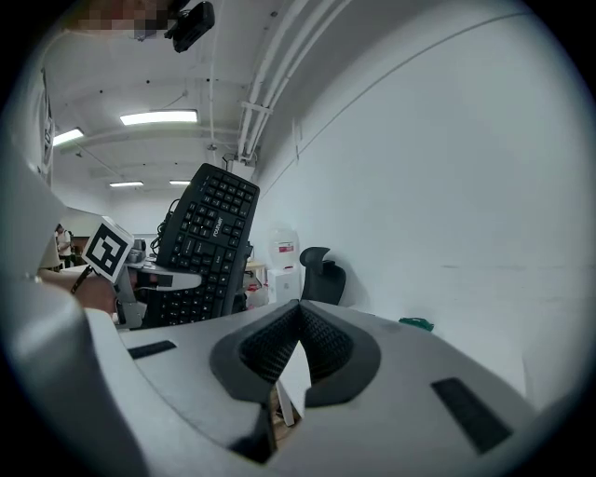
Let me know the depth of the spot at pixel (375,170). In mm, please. about 696 millimetres
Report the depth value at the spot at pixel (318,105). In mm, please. about 1119 millimetres
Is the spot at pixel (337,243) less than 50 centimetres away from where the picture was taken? no
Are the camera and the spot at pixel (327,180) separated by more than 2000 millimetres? no
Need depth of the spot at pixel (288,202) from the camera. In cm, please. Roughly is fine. about 182 centimetres
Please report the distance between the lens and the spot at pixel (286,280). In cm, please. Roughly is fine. about 143 centimetres
